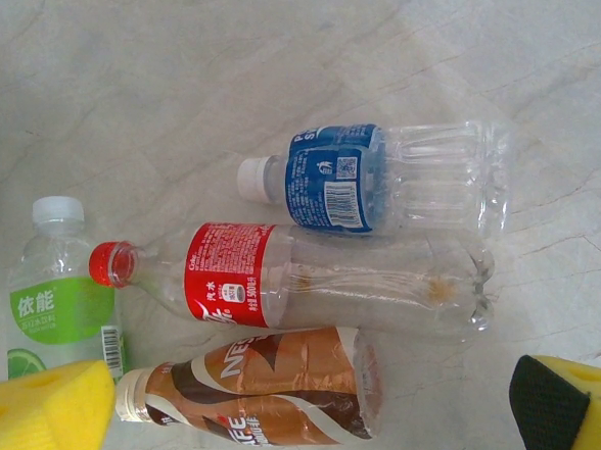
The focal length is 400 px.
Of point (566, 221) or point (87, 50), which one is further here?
point (87, 50)

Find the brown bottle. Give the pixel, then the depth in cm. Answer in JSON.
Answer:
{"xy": [255, 390], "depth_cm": 20.6}

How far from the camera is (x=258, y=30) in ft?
1.063

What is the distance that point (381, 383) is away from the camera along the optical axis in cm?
24.4

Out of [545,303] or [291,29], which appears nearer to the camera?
[545,303]

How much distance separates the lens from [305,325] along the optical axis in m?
0.232

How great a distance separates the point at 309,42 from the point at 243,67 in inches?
2.17

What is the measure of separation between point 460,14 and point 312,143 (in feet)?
0.528

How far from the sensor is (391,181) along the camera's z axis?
21.4 cm

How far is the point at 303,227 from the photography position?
0.799ft

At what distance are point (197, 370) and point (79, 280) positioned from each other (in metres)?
0.102

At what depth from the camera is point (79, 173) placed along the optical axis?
33.6 centimetres

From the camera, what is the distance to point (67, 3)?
383mm

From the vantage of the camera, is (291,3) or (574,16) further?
(291,3)

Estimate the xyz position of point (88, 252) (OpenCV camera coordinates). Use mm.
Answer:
(-150, 20, 285)

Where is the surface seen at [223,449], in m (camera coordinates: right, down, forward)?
(-0.050, 0.147, 0.260)

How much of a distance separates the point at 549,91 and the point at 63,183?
14.73 inches

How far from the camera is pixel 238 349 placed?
225mm
